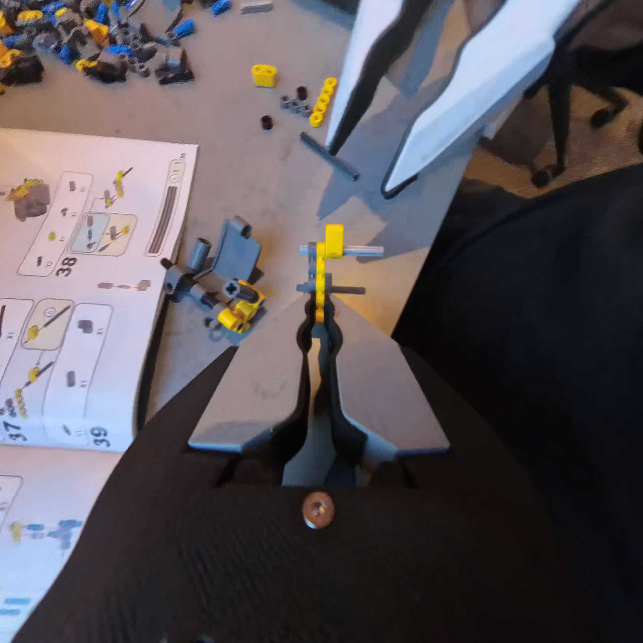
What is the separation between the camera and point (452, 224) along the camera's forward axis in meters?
0.192

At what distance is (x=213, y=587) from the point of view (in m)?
0.041

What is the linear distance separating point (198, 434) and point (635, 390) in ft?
0.447

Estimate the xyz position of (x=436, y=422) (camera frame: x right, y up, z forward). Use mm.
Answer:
(30, -26, 70)

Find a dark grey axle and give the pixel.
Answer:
[329, 156]

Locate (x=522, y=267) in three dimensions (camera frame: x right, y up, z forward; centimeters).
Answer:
(10.2, 2.7, 13.7)

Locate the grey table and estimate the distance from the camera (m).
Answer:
(243,167), 0.172 m

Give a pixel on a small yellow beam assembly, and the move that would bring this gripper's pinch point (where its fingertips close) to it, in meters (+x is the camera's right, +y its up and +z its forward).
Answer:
(327, 255), offset (0.003, 0.017, -0.022)

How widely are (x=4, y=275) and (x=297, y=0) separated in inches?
10.79

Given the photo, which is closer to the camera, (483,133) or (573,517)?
(573,517)

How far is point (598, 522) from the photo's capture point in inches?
3.43

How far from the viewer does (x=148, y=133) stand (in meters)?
0.175

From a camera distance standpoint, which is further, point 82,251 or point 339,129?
point 82,251

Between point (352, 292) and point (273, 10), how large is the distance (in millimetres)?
228

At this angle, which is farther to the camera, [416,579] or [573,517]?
[573,517]

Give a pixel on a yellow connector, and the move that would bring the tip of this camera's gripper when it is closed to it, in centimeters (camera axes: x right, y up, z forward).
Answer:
(264, 74), offset (-3.8, 14.9, 2.7)

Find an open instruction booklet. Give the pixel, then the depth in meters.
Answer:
(80, 278), 0.143 meters

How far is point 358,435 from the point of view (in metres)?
0.069

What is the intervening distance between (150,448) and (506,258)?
17.5 cm

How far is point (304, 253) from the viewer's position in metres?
0.132

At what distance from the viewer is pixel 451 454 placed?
0.206 feet

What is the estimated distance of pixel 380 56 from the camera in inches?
4.45
